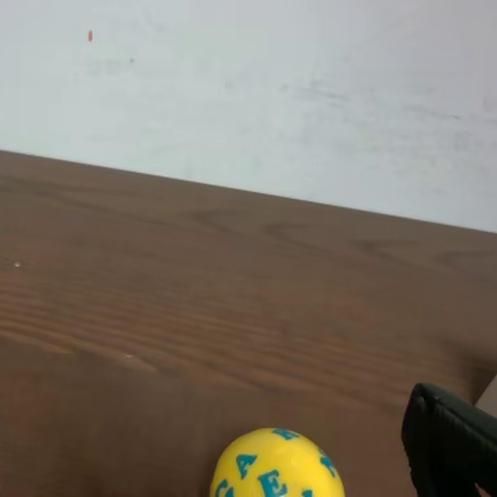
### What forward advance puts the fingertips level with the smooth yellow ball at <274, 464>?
roughly 6.9 centimetres

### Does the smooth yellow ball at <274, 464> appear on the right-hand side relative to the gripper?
yes

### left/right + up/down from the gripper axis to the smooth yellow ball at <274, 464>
4.2 centimetres to the right, then 10.5 centimetres down

